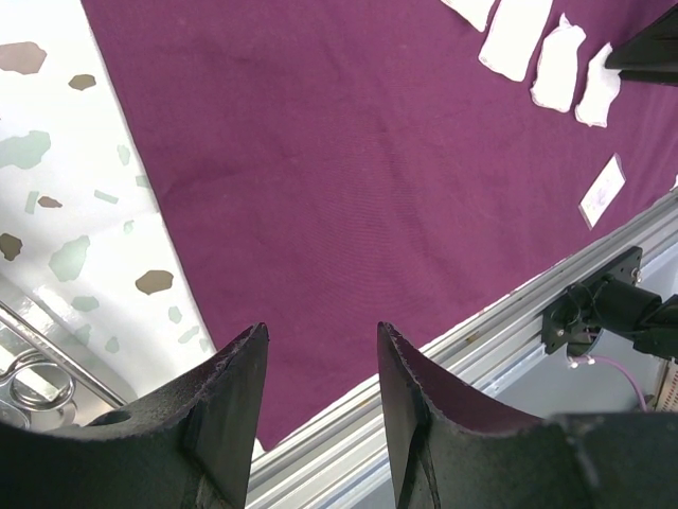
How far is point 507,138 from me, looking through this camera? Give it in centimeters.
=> 33.6 cm
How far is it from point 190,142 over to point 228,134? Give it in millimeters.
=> 20 mm
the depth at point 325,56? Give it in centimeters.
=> 22.9 cm
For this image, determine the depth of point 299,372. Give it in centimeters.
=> 29.8 cm
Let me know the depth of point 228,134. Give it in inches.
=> 8.5 in
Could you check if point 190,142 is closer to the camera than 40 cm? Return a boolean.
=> True
